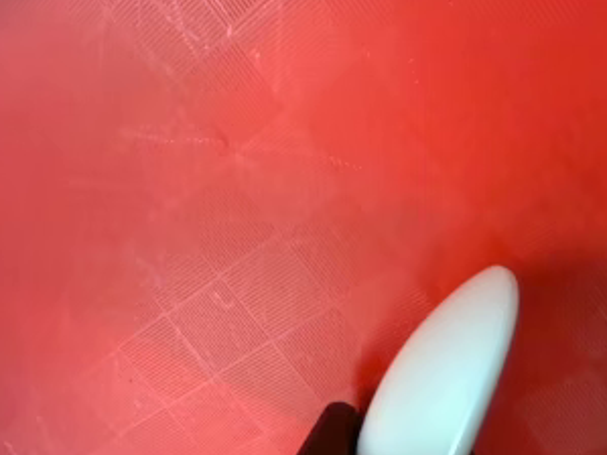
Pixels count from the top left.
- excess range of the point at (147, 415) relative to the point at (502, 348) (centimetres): 4
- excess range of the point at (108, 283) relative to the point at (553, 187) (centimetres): 3
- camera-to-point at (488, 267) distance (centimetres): 8
